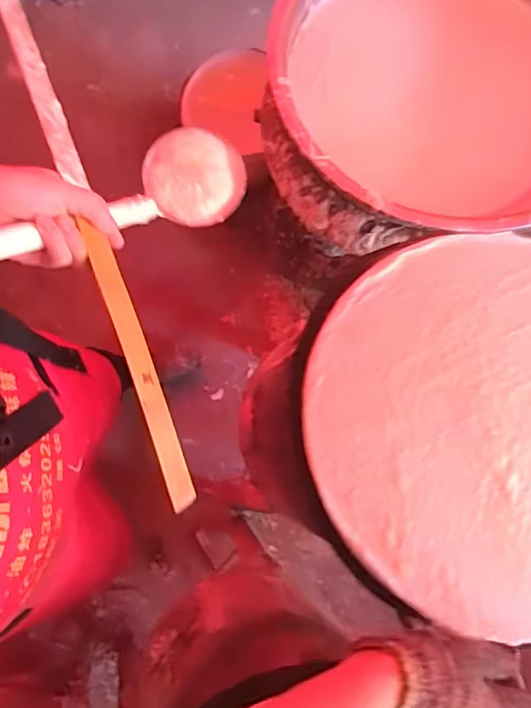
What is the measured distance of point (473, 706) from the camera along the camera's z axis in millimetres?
444

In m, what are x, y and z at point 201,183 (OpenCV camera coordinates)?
(-0.064, -0.165, 0.521)

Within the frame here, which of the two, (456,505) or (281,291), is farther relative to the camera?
(281,291)

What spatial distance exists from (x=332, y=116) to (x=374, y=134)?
73 millimetres

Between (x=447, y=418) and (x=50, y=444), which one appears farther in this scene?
(x=447, y=418)

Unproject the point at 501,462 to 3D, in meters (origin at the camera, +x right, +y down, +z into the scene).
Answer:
(0.211, 0.096, 0.572)

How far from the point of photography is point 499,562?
0.56 m

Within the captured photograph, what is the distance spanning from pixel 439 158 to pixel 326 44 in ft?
0.82

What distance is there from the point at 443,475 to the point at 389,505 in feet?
0.19

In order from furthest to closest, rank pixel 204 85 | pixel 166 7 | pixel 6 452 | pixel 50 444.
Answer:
pixel 166 7
pixel 204 85
pixel 50 444
pixel 6 452

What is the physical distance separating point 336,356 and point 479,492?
175 millimetres

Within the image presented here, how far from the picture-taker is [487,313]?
60.2 cm

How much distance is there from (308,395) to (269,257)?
2.936ft

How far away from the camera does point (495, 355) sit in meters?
0.59

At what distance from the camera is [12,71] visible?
1.32 m

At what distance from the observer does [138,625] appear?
1.23 meters

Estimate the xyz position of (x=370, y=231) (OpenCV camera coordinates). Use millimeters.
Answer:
(152, -193, 881)

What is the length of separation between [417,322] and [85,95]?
1.20 m

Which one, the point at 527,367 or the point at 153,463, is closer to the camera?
the point at 527,367

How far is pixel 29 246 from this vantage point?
363 mm

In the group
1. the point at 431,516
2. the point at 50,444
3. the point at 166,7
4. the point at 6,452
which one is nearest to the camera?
the point at 6,452

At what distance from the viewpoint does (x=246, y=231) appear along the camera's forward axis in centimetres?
140.3

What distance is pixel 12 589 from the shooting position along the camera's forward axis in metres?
0.41
